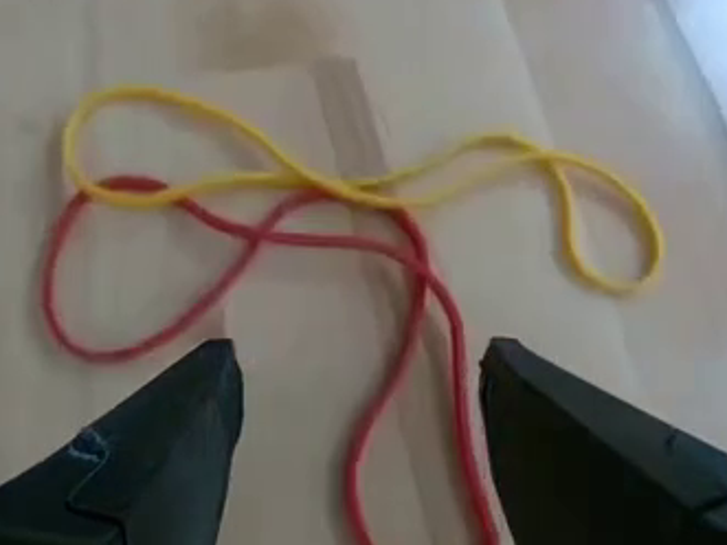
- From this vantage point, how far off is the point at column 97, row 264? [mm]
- Around 145 millimetres
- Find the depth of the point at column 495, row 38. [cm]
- Around 18.6 centimetres
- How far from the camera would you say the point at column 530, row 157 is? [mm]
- Around 175 millimetres
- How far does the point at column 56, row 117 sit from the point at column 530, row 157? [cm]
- Around 11.1 centimetres
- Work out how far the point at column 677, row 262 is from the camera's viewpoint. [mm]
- Around 177 millimetres
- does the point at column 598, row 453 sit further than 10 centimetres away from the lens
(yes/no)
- No
